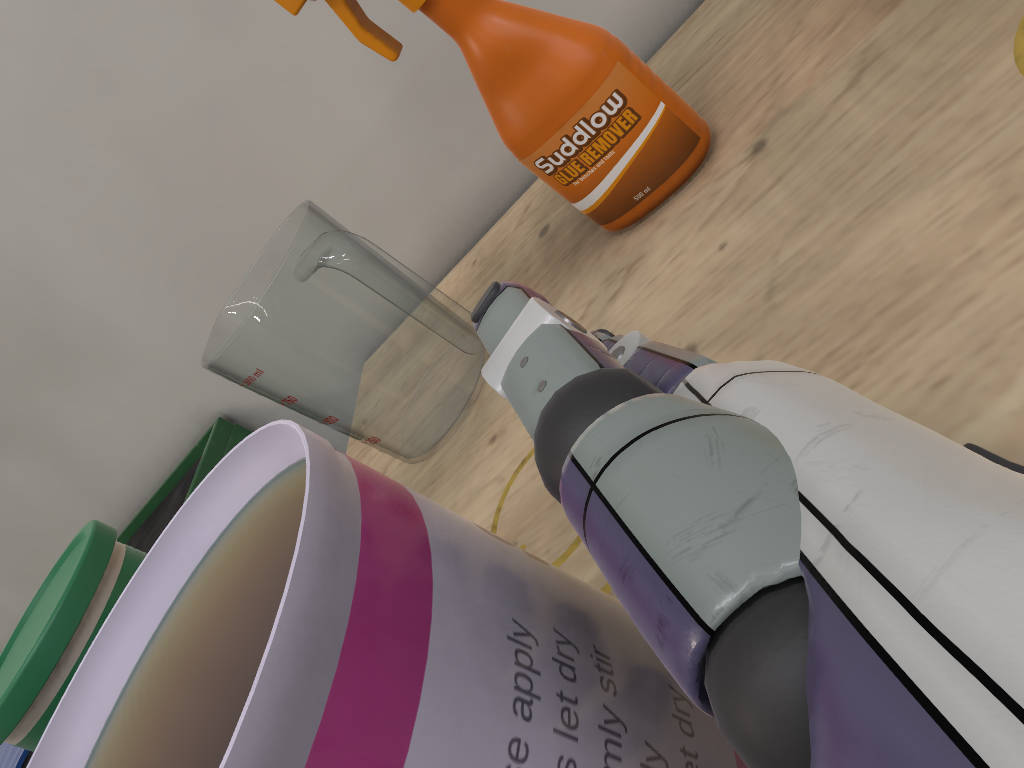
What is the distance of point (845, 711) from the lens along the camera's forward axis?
6.5 cm

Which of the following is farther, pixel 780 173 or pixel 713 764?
pixel 780 173

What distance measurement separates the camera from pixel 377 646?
0.417 feet

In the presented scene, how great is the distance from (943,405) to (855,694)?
21.4 cm

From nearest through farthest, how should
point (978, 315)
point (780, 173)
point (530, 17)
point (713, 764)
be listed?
point (713, 764)
point (978, 315)
point (780, 173)
point (530, 17)

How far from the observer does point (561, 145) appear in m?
0.434

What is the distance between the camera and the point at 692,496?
9.1 centimetres

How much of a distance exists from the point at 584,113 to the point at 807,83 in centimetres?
10.9

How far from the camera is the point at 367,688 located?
12.3cm

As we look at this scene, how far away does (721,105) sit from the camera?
0.463m

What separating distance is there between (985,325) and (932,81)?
132 millimetres

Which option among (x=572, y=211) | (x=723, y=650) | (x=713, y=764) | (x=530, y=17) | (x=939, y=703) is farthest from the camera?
(x=572, y=211)

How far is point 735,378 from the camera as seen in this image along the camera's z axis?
0.383 feet

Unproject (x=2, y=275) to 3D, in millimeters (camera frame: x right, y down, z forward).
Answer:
(-431, -92, 698)

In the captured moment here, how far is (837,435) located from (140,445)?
842 mm

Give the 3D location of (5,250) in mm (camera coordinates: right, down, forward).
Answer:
(-419, -110, 682)

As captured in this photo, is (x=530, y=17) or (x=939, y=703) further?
(x=530, y=17)

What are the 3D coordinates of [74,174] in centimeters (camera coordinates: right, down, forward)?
(-33.9, -16.3, 64.1)

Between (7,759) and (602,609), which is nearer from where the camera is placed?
(602,609)

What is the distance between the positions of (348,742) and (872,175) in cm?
30.2

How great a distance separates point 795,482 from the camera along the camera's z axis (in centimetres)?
8.8

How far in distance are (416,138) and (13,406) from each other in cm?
48.4

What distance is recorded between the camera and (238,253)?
0.687 meters
